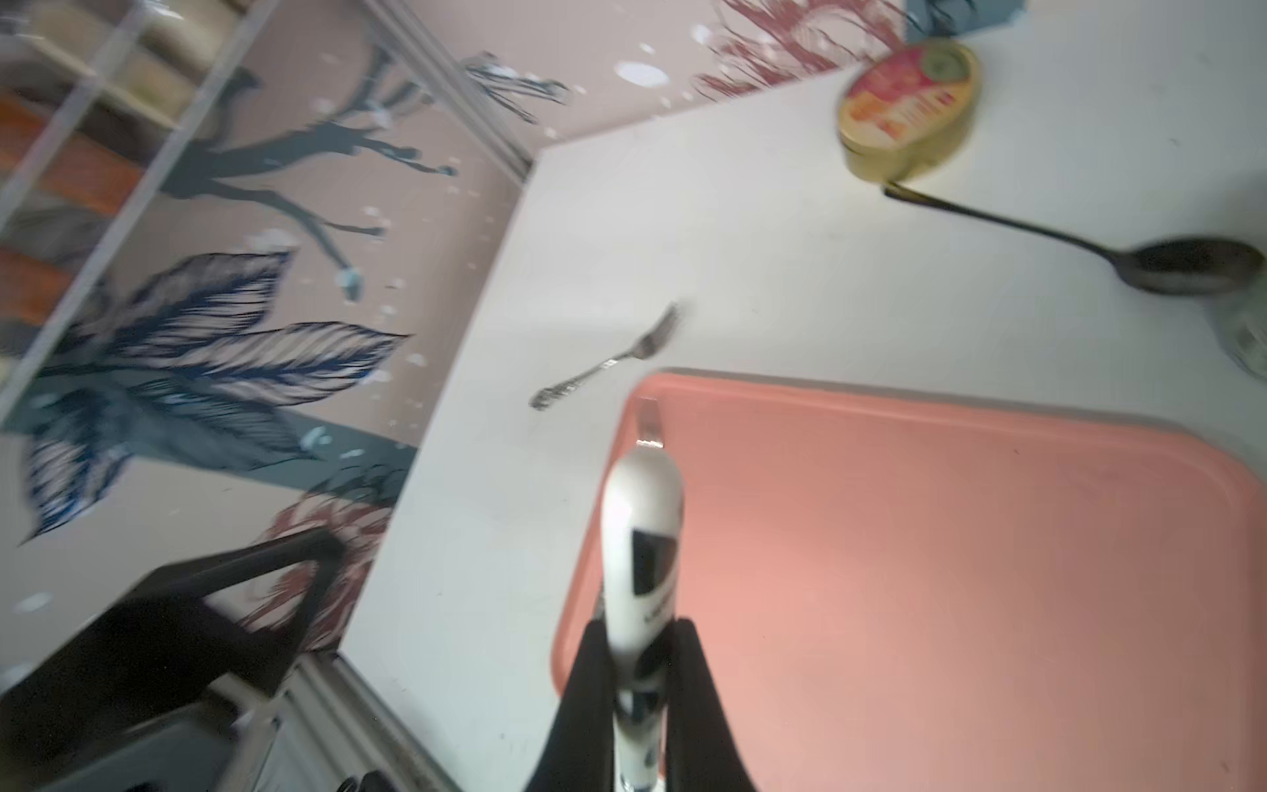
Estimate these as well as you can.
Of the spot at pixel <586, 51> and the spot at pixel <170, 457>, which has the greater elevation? spot at pixel <170, 457>
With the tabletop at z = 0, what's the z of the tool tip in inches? 9.8
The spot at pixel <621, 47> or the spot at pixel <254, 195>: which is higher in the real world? spot at pixel <254, 195>
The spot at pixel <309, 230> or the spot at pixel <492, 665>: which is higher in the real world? spot at pixel <309, 230>
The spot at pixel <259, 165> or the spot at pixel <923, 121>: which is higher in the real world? spot at pixel <259, 165>
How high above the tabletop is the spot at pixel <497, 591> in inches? 0.0
